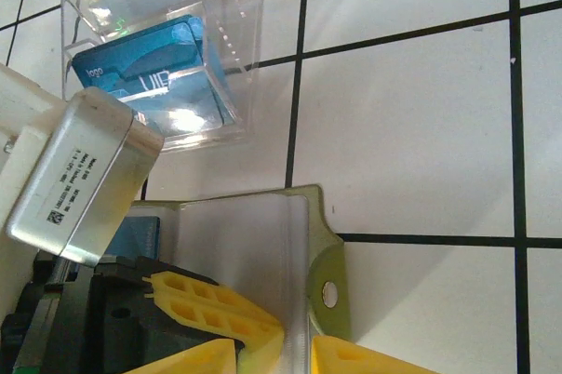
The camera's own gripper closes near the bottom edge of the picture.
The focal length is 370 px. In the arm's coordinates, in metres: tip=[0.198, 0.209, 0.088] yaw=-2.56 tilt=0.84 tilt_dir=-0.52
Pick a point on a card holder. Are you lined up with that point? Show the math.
Card holder: pixel (247, 265)
Spot straight below the gripper: (350, 341)
Error right in the image ≈ -0.046 m
Error up in the image ≈ 0.036 m
Image right, in the arm's axes = (cos(yaw), sin(yaw)) = (cos(-2.56), sin(-2.56)) = (-0.836, -0.549)
Image up, in the arm's axes = (-sin(yaw), cos(yaw)) = (0.549, -0.836)
Move = error right × image right + error up × image up = -0.046 × (-0.836, -0.549) + 0.036 × (0.549, -0.836) = (0.058, -0.005) m
New position = tip + move = (0.198, 0.209) + (0.058, -0.005) = (0.256, 0.204) m
Length of the move = √(0.058² + (-0.005)²) = 0.058 m
Lined up (within 0.02 m)? 0.058 ≥ 0.02, so no
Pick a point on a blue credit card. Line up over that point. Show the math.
Blue credit card: pixel (148, 65)
Spot straight below the gripper: (350, 341)
Error right in the image ≈ -0.086 m
Error up in the image ≈ 0.142 m
Image right, in the arm's axes = (cos(yaw), sin(yaw)) = (cos(-2.56), sin(-2.56)) = (-0.836, -0.549)
Image up, in the arm's axes = (-sin(yaw), cos(yaw)) = (0.549, -0.836)
Move = error right × image right + error up × image up = -0.086 × (-0.836, -0.549) + 0.142 × (0.549, -0.836) = (0.150, -0.071) m
New position = tip + move = (0.198, 0.209) + (0.150, -0.071) = (0.348, 0.138) m
Length of the move = √(0.150² + (-0.071)²) = 0.166 m
Already lined up (within 0.02 m)? 0.166 ≥ 0.02, so no
